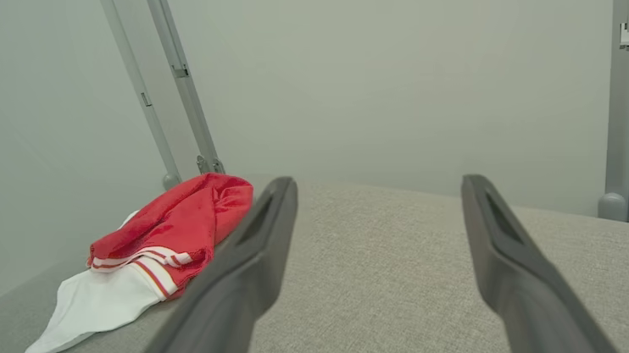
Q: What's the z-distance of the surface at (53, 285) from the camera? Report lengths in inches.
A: 19.5 in or so.
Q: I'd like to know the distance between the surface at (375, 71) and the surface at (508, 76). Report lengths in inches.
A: Looks like 9.3 in.
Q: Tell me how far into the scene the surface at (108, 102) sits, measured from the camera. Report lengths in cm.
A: Around 95.6 cm.
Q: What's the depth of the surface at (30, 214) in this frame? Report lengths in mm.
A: Approximately 871 mm.
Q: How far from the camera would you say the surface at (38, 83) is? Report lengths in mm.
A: It's about 852 mm away.
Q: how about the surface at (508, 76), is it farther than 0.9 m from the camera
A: No
